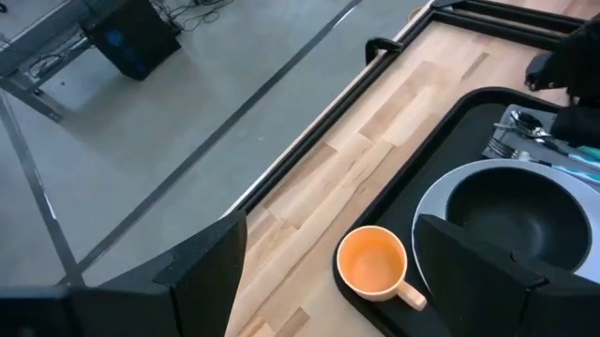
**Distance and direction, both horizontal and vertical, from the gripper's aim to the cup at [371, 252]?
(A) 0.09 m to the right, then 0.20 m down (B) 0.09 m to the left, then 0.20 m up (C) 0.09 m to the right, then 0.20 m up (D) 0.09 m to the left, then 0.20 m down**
(A) 0.09 m to the right, then 0.20 m down

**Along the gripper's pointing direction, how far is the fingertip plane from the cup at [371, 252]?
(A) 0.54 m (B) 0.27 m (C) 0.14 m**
(B) 0.27 m

